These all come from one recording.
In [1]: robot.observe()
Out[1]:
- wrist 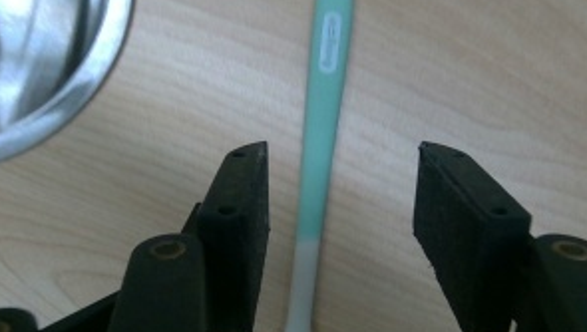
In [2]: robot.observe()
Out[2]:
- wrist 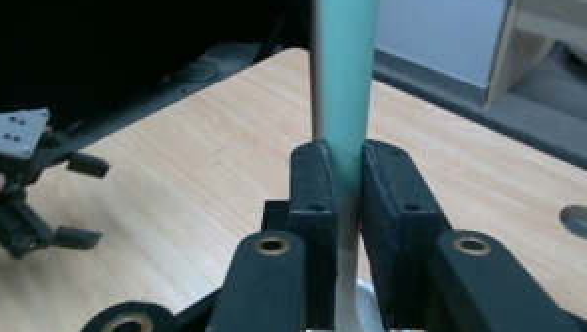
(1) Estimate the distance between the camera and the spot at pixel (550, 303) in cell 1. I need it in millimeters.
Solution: Around 60mm
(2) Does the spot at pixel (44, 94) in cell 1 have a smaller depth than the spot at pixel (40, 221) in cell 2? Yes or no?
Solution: Yes
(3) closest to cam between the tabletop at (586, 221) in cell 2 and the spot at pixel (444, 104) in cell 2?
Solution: The tabletop at (586, 221) in cell 2
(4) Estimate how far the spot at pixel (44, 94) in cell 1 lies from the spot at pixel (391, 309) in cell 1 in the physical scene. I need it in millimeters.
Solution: Around 162mm
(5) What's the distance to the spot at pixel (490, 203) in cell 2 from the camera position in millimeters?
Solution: Around 490mm
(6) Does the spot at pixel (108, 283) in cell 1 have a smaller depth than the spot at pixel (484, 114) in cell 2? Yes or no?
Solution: Yes
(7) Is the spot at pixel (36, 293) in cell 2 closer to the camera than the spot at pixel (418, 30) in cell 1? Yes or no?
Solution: No
